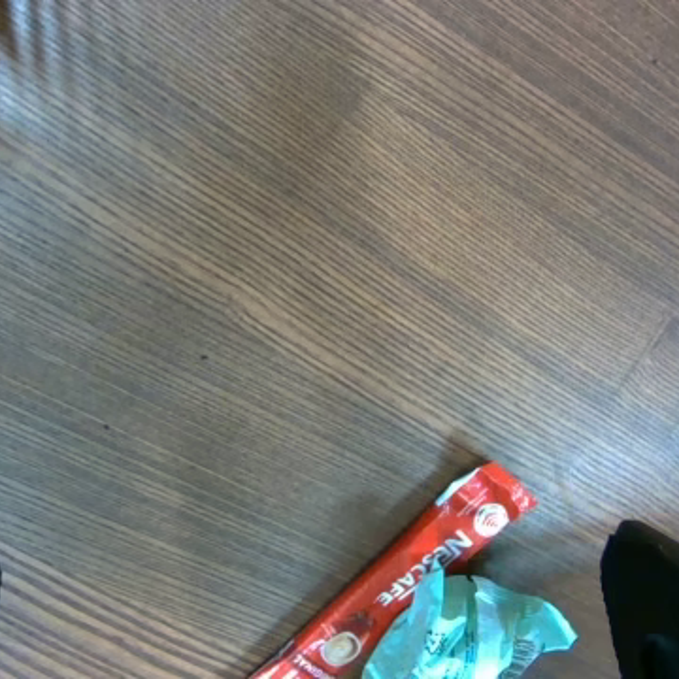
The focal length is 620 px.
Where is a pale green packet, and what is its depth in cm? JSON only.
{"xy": [472, 632], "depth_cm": 22.5}
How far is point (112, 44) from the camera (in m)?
0.21
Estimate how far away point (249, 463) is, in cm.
24.5
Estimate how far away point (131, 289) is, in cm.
22.6
